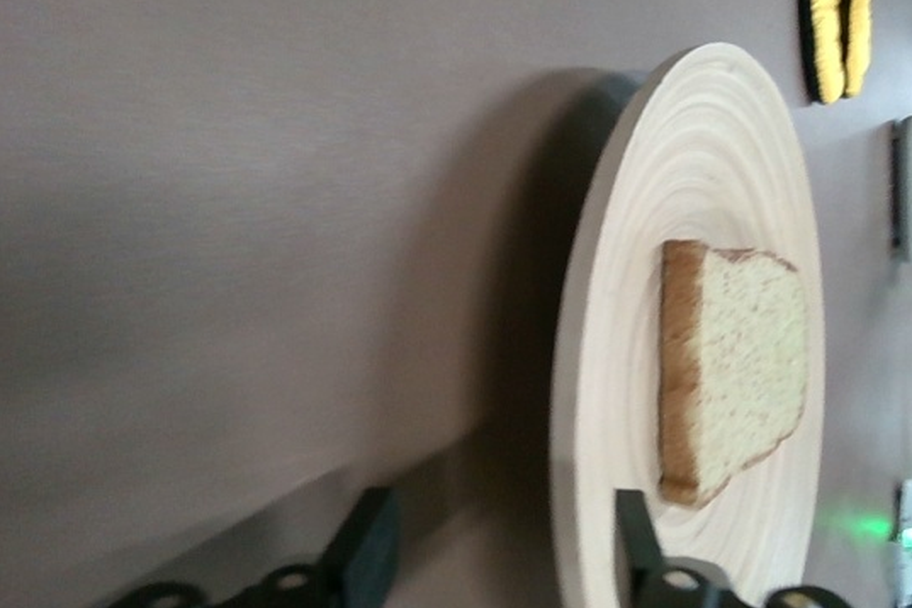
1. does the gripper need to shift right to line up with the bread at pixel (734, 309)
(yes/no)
yes
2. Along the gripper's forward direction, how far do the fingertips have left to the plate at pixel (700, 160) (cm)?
approximately 14.5 centimeters
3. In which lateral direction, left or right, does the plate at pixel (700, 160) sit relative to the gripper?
right
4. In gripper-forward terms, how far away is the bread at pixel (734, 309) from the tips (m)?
approximately 0.153 meters
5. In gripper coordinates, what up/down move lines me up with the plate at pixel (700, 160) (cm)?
up: 11.3 centimeters
